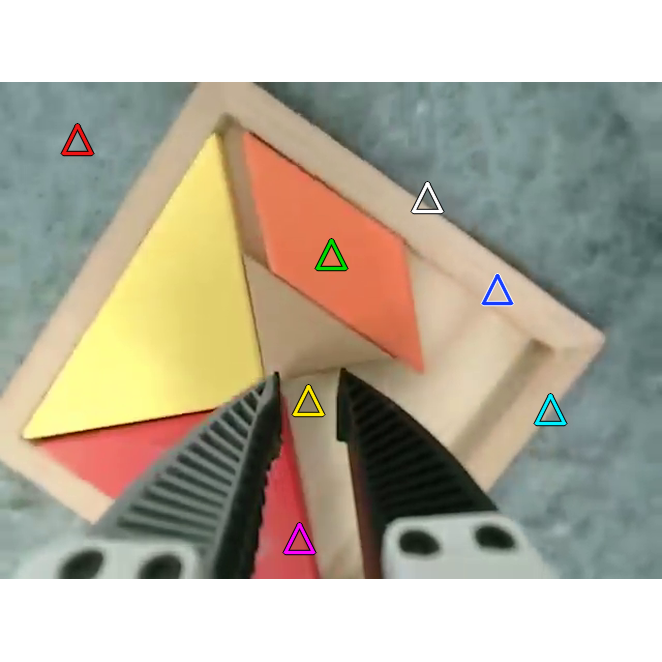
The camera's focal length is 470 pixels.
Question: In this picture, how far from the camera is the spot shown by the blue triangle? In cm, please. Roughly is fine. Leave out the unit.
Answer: 11

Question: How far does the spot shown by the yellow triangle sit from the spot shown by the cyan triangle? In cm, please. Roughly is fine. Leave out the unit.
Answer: 6

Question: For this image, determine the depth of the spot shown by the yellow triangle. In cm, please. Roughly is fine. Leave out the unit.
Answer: 12

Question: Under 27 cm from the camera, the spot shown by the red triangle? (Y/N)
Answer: Y

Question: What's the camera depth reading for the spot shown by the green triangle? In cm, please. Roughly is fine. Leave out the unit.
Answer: 11

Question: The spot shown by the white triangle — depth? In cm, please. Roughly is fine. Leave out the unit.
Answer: 12

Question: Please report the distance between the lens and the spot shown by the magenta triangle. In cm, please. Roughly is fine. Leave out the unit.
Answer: 12

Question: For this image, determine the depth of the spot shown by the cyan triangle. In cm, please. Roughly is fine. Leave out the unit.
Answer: 12

